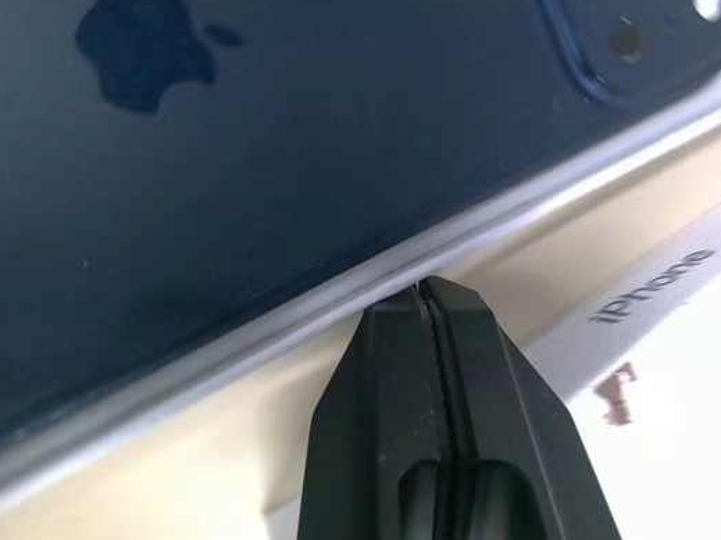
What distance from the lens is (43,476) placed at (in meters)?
0.078

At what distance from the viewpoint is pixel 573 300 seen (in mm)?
127

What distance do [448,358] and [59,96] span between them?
0.063 m

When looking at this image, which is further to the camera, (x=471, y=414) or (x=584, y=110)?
(x=584, y=110)

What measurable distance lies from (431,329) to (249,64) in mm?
46

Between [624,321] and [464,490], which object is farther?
[624,321]

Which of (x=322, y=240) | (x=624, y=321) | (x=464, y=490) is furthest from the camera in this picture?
(x=624, y=321)

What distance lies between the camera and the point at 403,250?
0.083 metres

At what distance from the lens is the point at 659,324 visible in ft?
0.359

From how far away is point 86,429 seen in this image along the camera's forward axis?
0.256 ft

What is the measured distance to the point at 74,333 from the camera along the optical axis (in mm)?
76

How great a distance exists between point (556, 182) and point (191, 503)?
88 millimetres

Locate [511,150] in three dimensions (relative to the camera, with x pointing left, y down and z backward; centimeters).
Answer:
(-2.6, -2.1, -9.4)

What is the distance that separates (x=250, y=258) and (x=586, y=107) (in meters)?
0.066

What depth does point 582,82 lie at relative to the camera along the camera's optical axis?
97 millimetres

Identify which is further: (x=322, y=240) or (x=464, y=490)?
(x=322, y=240)

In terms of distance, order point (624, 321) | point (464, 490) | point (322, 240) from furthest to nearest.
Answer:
point (624, 321)
point (322, 240)
point (464, 490)

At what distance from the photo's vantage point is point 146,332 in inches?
3.09

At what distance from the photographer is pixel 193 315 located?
80 millimetres

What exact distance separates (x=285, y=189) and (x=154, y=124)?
0.066ft

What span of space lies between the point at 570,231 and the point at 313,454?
0.083m

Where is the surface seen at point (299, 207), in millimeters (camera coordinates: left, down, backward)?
(9, -9, -82)

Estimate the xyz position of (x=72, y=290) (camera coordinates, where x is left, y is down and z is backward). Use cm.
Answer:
(3.9, 0.3, -7.5)
